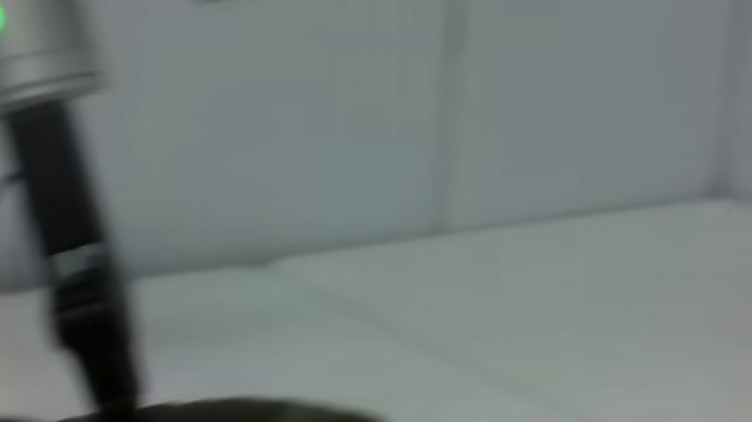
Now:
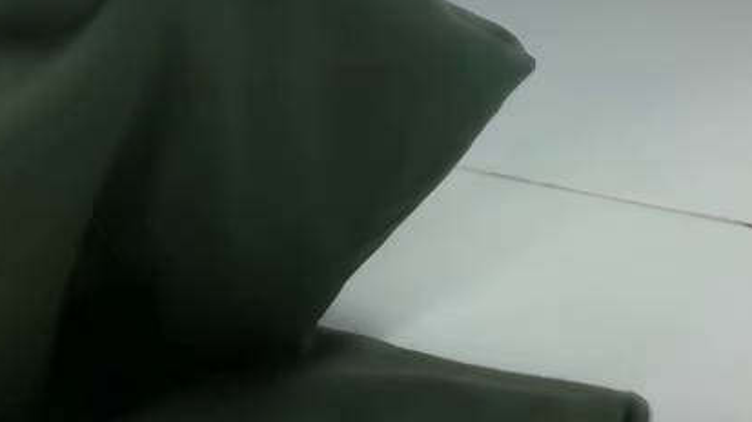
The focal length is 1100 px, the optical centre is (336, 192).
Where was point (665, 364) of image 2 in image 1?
out of view
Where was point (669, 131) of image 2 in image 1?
out of view
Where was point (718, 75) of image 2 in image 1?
out of view
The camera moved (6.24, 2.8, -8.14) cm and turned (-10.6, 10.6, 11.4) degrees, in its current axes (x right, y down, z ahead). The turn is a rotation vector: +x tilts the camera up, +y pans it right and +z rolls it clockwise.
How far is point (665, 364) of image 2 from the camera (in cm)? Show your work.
In image 1: out of view, so can't triangulate
Estimated depth: about 41.2 cm
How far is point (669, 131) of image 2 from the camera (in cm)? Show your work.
In image 1: out of view, so can't triangulate
Estimated depth: about 63.9 cm
